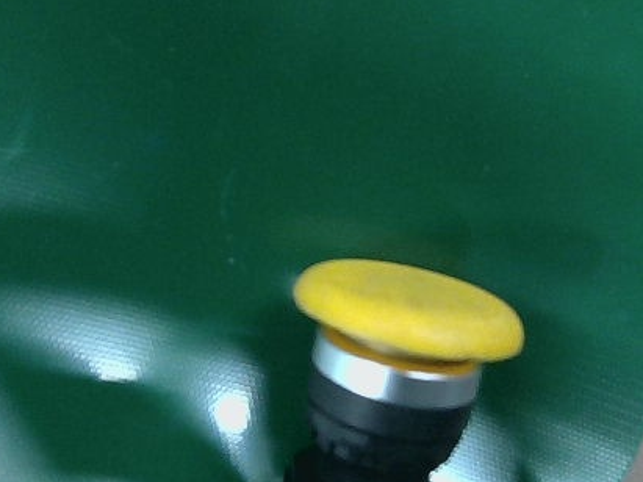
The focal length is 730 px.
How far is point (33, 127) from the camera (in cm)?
11.9
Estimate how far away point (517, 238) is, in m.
0.14
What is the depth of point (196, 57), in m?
0.12
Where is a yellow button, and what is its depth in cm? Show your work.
Pixel: (404, 310)
Endpoints: (294, 288), (523, 334)
Span in the image = sqrt((523 - 294)^2 + (334 - 288)^2) = 234 px
True span: about 4.0 cm
Depth = focal length * true span / span in the image = 730 * 4.0 / 234 = 12.5 cm
